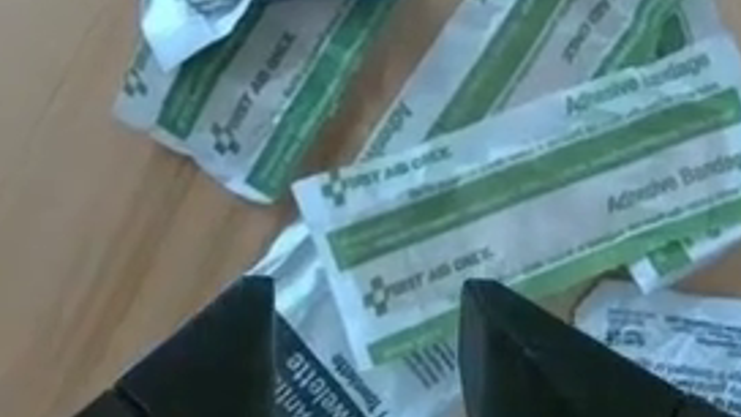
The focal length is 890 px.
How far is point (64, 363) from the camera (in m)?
0.16
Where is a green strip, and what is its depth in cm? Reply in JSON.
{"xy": [696, 118], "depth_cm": 16.3}
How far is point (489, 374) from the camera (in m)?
0.09
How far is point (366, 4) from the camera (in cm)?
16.1
